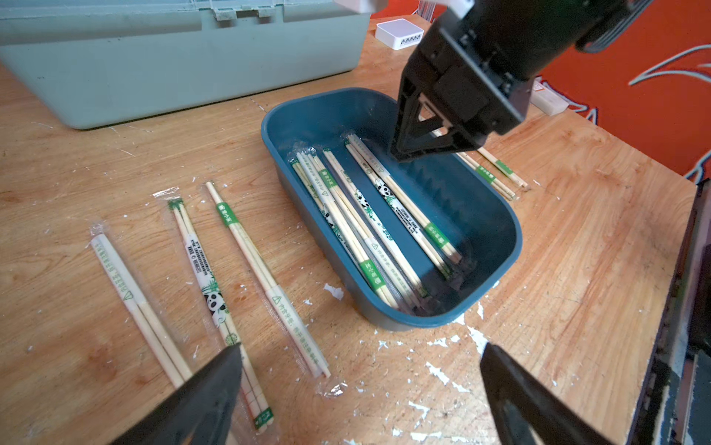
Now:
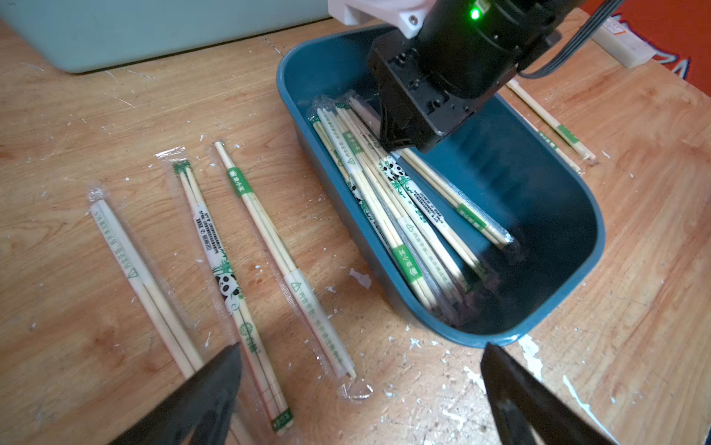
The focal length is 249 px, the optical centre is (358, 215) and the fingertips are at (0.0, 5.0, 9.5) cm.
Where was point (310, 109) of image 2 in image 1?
[290, 153]
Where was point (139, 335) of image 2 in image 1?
[131, 351]
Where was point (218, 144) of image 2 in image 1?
[208, 183]
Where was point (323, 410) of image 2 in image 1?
[301, 408]
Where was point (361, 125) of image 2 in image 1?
[335, 165]
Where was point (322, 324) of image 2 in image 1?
[300, 330]
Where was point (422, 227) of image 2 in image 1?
[387, 244]
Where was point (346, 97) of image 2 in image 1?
[322, 143]
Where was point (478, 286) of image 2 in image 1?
[433, 292]
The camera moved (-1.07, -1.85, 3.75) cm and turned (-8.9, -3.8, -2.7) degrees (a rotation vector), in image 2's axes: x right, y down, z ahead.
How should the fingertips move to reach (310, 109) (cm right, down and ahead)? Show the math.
Match in image 1: (290, 153)
Lens distortion: small
With the camera's turn undone = (290, 153) rotated by (8.9, 3.8, 2.7) degrees = (308, 108)
Disparity in x = 308 - 310 = -2 px, too small to triangulate
Estimated depth ~ 24.4 cm
Right of the camera ~ -4.8 cm
Down from the camera ~ -9.7 cm
From the fingertips = (right, down, depth) - fingertips = (-4.8, -9.7, 24.4) - (0.0, 5.0, 9.5) = (-4.8, -14.7, 14.9) cm
Between the fingers? no
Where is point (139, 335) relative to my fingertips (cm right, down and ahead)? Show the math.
Match in image 1: (131, 351)
Lens distortion: small
With the camera's turn undone = (131, 351) rotated by (8.9, 3.8, 2.7) degrees = (168, 290)
Disparity in y = 290 - 335 = -45 px
Pixels from centre = 290 - 215 = 75 px
Depth = (focal length * move down - pixels from centre * move ahead) / disparity = (249 * (-1.85) - 75 * 3.75) / (-45) = (-460.65 - 281.25) / (-45) = -741.9 / (-45) = 16.5 cm
Right of the camera ~ -14.6 cm
Down from the camera ~ 7.5 cm
From the fingertips = (right, down, depth) - fingertips = (-14.6, 7.5, 16.5) - (0.0, 5.0, 9.5) = (-14.6, 2.5, 7.0) cm
Between the fingers? no
